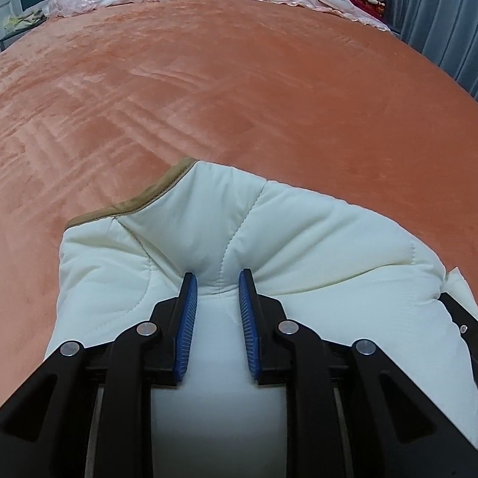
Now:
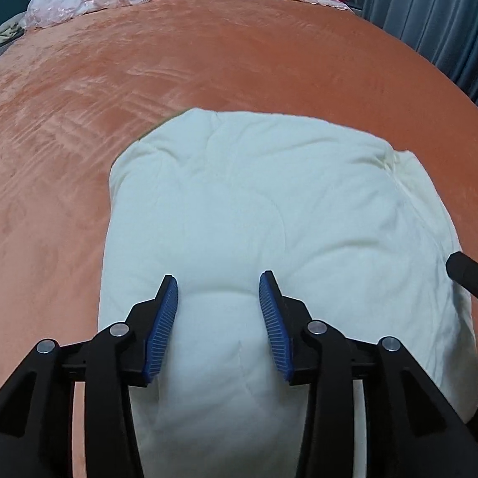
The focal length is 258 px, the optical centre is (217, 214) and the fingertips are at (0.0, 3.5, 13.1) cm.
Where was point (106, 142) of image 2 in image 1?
[76, 169]
